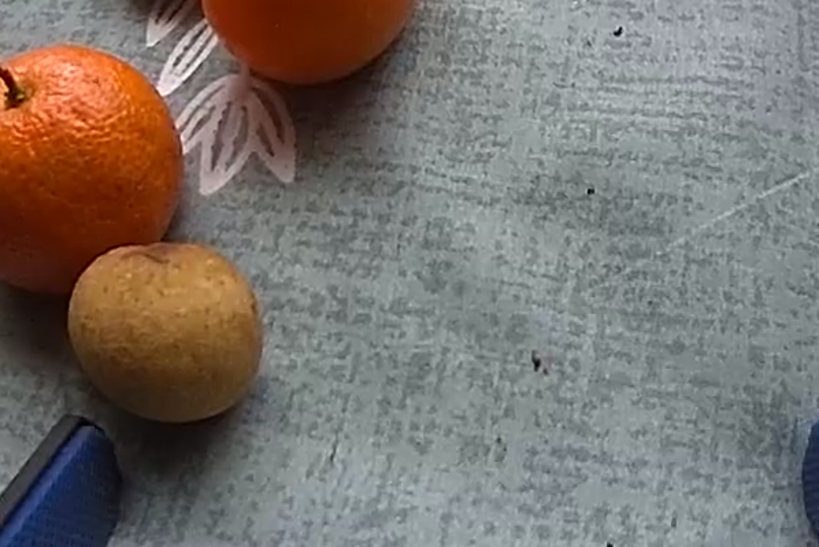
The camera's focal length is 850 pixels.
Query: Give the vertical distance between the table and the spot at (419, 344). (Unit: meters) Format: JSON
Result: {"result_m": 0.000}
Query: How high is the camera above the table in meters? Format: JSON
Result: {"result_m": 0.112}
